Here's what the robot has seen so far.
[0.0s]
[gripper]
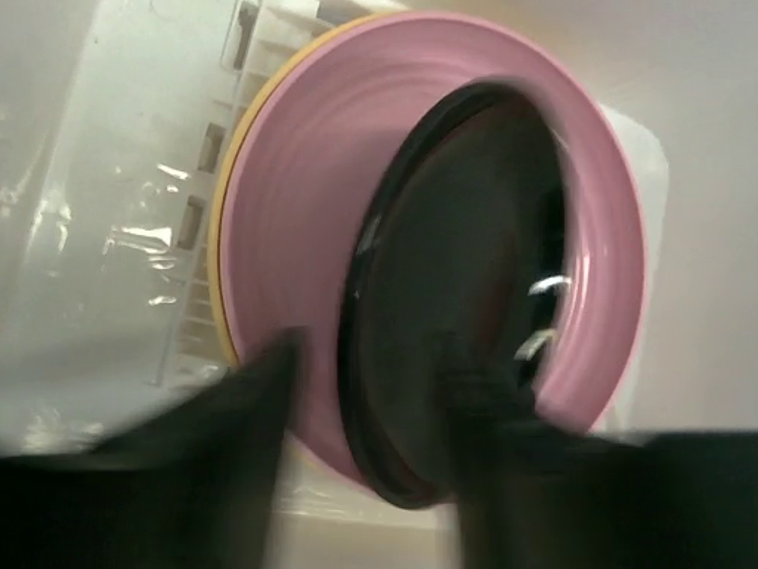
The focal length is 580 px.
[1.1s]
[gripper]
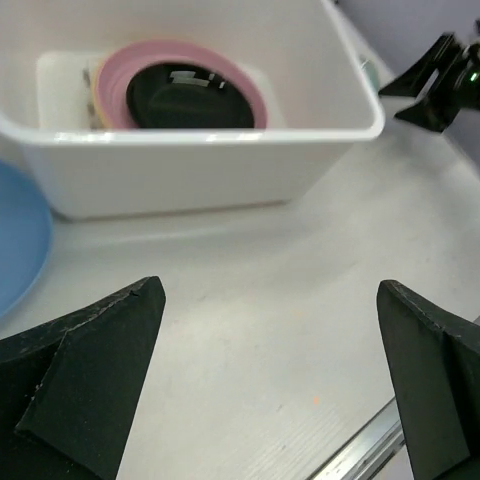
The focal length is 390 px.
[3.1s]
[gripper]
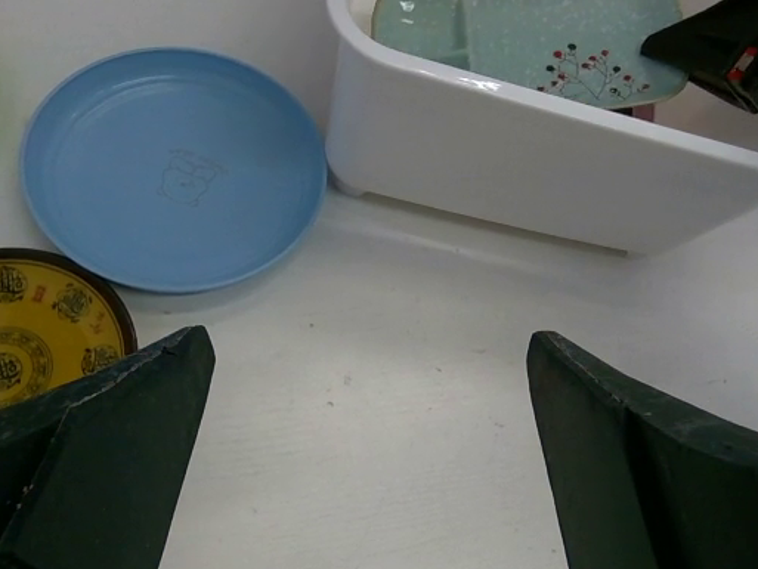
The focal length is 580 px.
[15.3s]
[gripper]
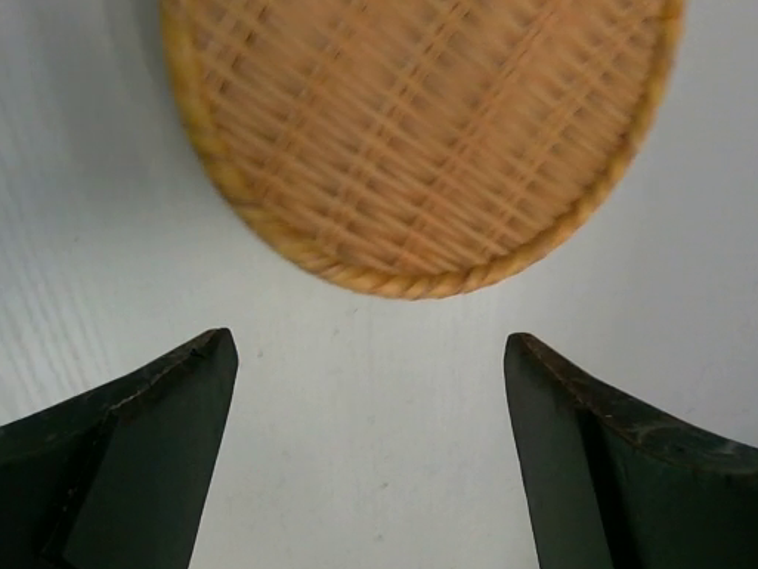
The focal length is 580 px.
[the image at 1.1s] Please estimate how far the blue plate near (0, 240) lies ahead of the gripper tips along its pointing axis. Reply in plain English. About 16 cm.
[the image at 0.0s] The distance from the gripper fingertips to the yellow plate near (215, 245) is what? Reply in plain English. Estimated at 7 cm.
